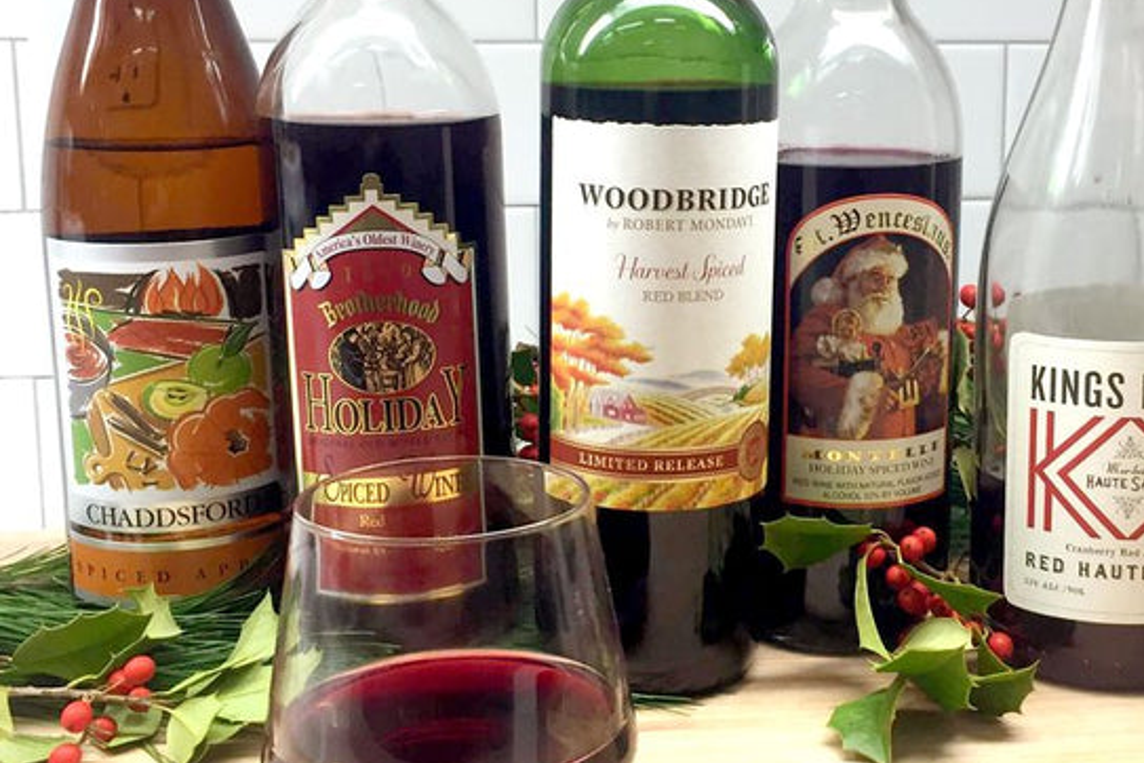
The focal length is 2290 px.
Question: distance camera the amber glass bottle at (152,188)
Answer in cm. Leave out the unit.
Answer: 71.9

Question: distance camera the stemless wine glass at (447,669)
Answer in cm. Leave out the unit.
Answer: 58.3

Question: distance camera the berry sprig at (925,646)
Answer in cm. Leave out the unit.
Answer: 67.1

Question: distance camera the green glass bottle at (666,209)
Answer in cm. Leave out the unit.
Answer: 65.6

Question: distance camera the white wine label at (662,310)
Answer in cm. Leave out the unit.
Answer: 66.1

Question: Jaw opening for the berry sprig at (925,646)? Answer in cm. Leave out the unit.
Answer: 5.9

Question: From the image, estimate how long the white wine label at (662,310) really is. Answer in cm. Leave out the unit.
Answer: 11.2

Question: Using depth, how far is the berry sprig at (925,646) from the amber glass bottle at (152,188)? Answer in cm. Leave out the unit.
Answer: 27.9

